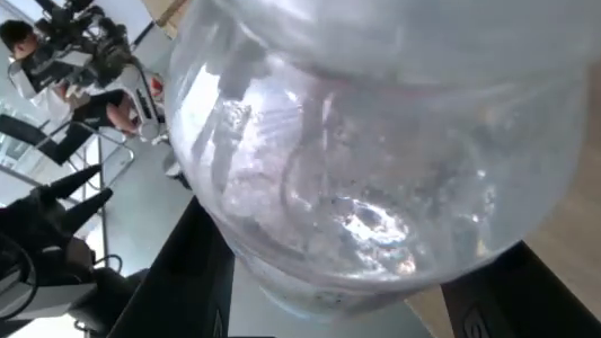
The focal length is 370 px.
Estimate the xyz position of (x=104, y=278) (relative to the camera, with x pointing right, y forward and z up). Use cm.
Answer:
(-31.8, 58.6, -17.8)

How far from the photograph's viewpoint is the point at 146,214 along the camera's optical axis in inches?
102.45

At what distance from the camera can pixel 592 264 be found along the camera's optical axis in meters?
0.36

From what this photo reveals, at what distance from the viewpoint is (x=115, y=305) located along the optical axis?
0.58 meters

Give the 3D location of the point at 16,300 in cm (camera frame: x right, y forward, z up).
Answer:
(-38.1, 48.0, -17.6)

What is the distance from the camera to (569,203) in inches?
15.68

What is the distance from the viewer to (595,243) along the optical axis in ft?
1.20

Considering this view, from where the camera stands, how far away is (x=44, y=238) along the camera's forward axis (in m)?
0.51

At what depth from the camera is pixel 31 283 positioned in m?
0.49

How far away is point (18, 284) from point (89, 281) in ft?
0.30

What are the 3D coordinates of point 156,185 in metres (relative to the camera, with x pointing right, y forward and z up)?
(-1.102, 2.800, -0.126)

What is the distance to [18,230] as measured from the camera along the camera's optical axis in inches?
19.48

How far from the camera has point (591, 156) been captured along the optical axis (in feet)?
1.36

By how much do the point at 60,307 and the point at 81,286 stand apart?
0.04 metres
